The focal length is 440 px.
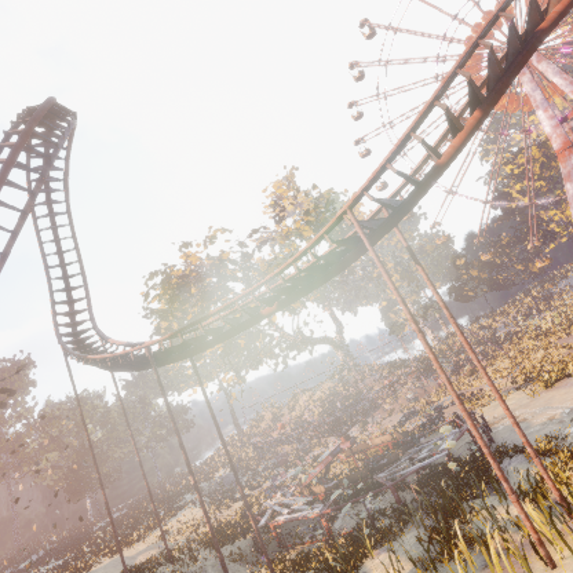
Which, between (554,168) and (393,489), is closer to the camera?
(393,489)

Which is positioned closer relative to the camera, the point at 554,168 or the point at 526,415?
the point at 526,415

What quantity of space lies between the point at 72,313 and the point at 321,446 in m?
27.8

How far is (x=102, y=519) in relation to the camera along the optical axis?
5542cm

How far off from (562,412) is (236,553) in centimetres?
1637

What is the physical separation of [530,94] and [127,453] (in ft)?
249

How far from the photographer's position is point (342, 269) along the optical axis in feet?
48.4

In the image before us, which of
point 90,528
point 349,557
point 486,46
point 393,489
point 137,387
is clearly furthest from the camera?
point 137,387

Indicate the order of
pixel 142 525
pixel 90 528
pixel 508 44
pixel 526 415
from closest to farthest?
pixel 508 44
pixel 526 415
pixel 142 525
pixel 90 528

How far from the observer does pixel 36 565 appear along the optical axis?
40.0 metres

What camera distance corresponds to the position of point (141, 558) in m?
28.4

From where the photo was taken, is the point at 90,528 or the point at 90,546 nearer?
the point at 90,546

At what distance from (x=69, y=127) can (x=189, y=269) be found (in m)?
31.3

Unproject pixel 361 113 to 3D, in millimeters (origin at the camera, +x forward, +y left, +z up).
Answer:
(62075, -10327, 24891)

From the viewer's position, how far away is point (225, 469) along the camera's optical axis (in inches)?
2073

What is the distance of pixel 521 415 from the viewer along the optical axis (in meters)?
25.2

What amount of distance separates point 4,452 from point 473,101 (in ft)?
237

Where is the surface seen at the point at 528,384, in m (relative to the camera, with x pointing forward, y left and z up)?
(30.47, -14.87, -5.90)

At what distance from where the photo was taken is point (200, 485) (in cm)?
4754

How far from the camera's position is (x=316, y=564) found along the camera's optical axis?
697 inches

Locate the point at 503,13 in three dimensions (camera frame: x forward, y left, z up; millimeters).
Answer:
(11408, -5518, 7110)

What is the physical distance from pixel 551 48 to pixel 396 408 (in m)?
41.0

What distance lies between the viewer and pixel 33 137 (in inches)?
665
